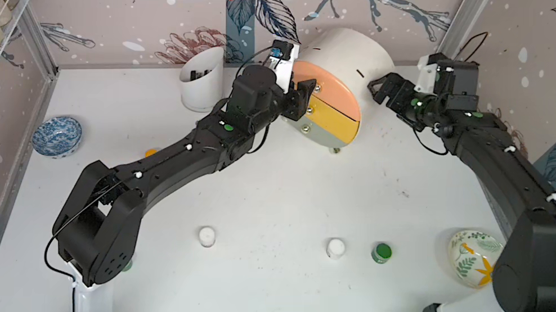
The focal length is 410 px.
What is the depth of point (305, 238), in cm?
89.0
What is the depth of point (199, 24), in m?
1.180
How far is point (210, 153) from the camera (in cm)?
60.4
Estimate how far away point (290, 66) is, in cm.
73.6
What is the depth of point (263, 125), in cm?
71.4
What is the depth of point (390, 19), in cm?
118.1
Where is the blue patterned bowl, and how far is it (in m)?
(57, 136), 1.048 m
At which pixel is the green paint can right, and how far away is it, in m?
(382, 253), 0.839 m
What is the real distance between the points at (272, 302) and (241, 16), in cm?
73.2
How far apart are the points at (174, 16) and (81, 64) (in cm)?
33.8
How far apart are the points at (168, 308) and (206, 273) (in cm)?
10.0
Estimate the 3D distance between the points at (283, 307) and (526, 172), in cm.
50.5
